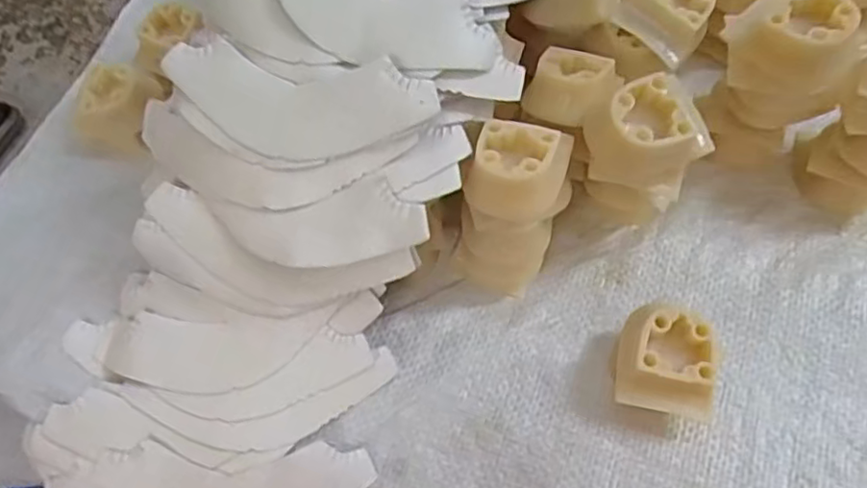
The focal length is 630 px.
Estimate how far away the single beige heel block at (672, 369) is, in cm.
26.0
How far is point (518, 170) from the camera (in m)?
0.24
